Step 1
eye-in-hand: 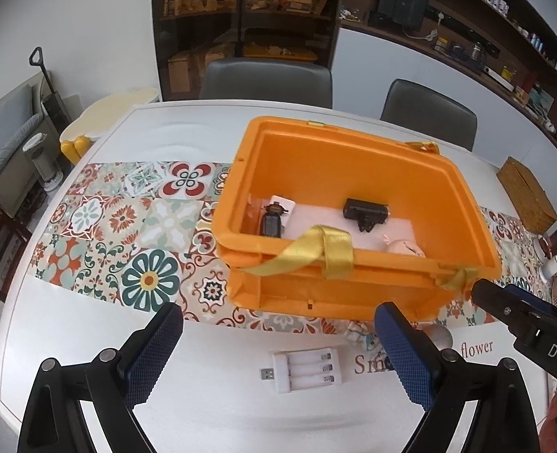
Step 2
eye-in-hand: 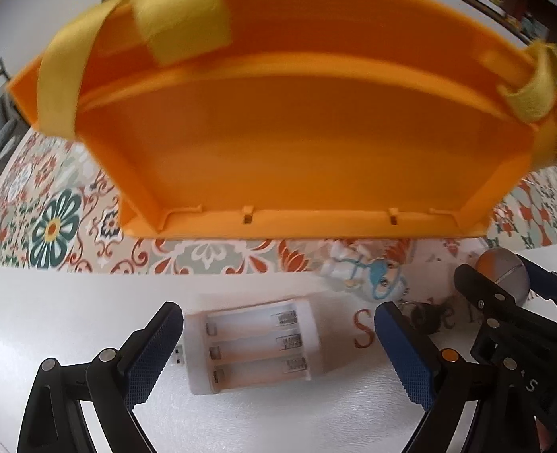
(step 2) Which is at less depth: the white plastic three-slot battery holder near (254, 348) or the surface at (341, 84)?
The surface at (341, 84).
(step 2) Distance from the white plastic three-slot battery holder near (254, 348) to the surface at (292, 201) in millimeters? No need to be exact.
88mm.
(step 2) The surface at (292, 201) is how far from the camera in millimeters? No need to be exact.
145mm.
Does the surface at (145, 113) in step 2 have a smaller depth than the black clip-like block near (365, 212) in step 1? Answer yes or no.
Yes.
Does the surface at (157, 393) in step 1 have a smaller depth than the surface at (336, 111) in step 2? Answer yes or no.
No.
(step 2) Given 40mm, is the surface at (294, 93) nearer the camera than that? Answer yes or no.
No.
